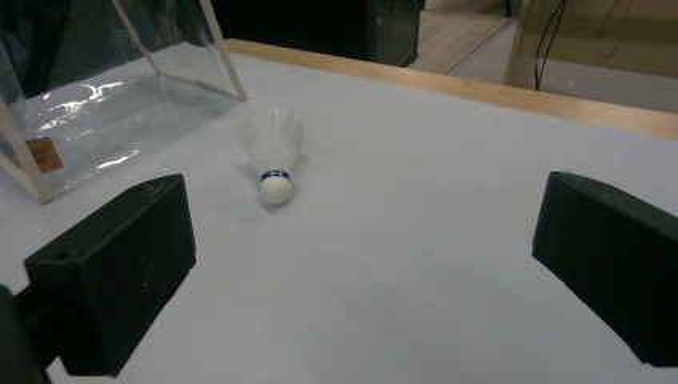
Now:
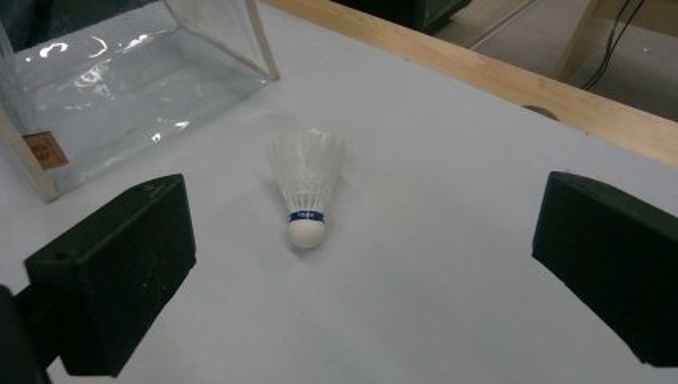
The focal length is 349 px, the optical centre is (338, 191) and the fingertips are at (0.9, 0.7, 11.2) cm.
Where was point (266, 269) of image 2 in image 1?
[243, 224]
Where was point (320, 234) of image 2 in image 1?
[288, 189]
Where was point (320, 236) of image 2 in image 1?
[287, 191]
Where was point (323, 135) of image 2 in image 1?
[282, 112]
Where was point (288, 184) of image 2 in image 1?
[256, 153]
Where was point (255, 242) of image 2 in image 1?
[232, 208]
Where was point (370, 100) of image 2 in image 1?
[324, 104]
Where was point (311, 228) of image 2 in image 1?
[278, 183]
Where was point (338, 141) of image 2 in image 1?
[295, 118]
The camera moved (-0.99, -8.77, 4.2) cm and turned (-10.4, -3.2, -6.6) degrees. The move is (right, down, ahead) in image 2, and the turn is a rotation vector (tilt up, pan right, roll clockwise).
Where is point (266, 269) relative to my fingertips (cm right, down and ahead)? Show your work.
Match in image 1: (243, 224)
Lens distortion: small
Without the rotation = (243, 224) rotated by (10.4, 3.2, 6.6) degrees = (264, 151)
Shift in y = 151 − 269 = -118 px
Pixels from centre = 151 − 191 = -40 px
Depth = (focal length × move down − pixels from centre × move ahead) / shift = (349 × (-8.77) − (-40) × 4.2) / (-118) = (-3060.73 − (-168)) / (-118) = -2892.73 / (-118) = 24.5 cm
Right of the camera = (x − centre x) × depth / focal length = (266 − 338) × 24.5 / 349 = -5.1 cm
Down from the camera = (y − centre y) × depth / focal length = (269 − 191) × 24.5 / 349 = 5.5 cm
Offset = (right, down, depth) − fingertips = (-5.1, 5.5, 24.5) − (0.9, 0.7, 11.2) = (-6.0, 4.8, 13.3) cm
Between the fingers? no
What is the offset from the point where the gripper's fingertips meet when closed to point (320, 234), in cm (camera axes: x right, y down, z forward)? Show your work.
Match in image 1: (288, 189)
Lens distortion: small
Without the rotation = (288, 189) rotated by (10.4, 3.2, 6.6) degrees = (311, 120)
Shift in y = 120 − 234 = -114 px
Pixels from centre = 120 − 191 = -71 px
Depth = (focal length × move down − pixels from centre × move ahead) / shift = (349 × (-8.77) − (-71) × 4.2) / (-114) = (-3060.73 − (-298.2)) / (-114) = -2762.53 / (-114) = 24.2 cm
Right of the camera = (x − centre x) × depth / focal length = (320 − 338) × 24.2 / 349 = -1.2 cm
Down from the camera = (y − centre y) × depth / focal length = (234 − 191) × 24.2 / 349 = 3.0 cm
Offset = (right, down, depth) − fingertips = (-1.2, 3.0, 24.2) − (0.9, 0.7, 11.2) = (-2.1, 2.3, 13.0) cm
Between the fingers? no
